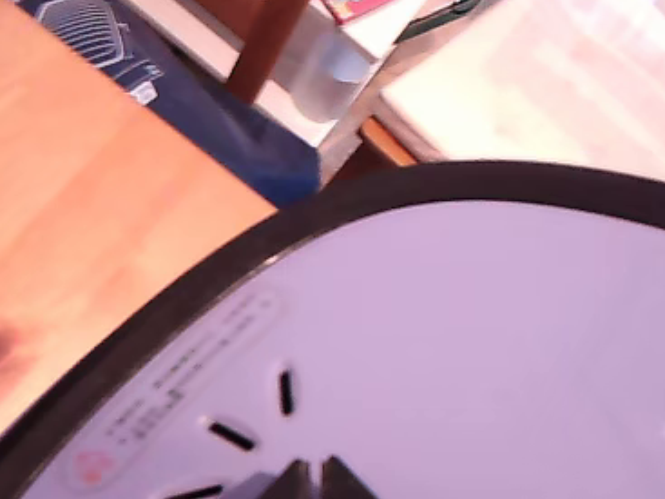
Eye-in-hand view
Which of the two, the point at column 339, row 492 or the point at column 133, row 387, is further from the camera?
the point at column 133, row 387
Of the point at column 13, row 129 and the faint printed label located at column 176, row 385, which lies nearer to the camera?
the faint printed label located at column 176, row 385
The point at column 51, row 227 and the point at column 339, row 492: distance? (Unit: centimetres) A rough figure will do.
31 cm
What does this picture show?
A pale purple, rounded object with a dark rim fills much of the view, with a wooden surface, a dark blue item and some cluttered furniture behind it.
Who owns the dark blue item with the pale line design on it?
I can't tell from the photo who owns it.
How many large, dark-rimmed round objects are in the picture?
There is one large, dark-rimmed round object.
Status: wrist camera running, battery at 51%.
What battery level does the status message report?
The status message reports a battery level of 51%.
